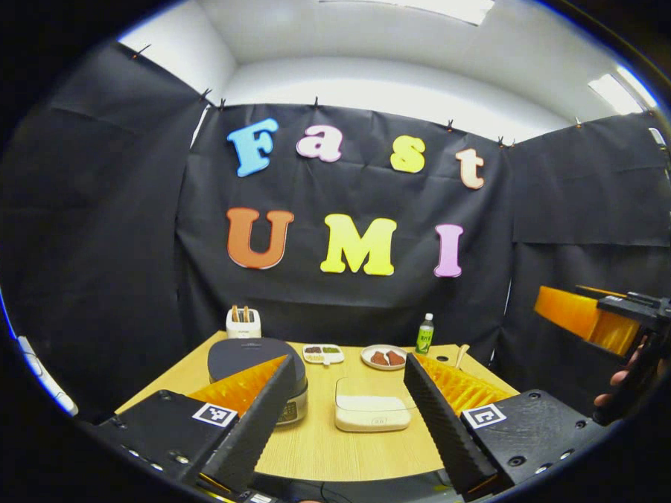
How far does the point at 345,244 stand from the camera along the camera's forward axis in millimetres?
1011

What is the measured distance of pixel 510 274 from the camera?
0.964 meters

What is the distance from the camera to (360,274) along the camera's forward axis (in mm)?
1012

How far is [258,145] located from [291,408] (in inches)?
45.15

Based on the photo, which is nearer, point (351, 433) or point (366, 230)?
point (351, 433)

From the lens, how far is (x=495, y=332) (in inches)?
37.65

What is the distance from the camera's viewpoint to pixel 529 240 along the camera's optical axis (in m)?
0.907

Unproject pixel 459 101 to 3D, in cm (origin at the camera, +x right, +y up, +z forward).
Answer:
(79.6, 116.5, 113.5)

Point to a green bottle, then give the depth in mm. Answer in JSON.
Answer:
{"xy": [424, 335], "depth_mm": 807}

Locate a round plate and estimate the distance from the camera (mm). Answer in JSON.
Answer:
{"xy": [383, 356], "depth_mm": 796}

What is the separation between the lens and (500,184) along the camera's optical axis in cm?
100.4

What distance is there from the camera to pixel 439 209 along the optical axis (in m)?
1.026

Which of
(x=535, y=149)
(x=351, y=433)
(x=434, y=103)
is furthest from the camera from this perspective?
(x=434, y=103)

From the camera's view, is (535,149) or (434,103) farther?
(434,103)

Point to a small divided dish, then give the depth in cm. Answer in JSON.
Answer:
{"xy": [322, 353], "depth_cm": 81.1}

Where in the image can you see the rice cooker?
(243, 354)

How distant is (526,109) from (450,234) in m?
1.602

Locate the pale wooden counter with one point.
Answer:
(322, 446)

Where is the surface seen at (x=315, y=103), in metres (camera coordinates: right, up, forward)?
(-0.126, 0.886, 1.029)

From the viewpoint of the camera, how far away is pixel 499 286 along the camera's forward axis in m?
0.966

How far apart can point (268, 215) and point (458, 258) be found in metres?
0.891

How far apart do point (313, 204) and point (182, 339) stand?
3.190 feet
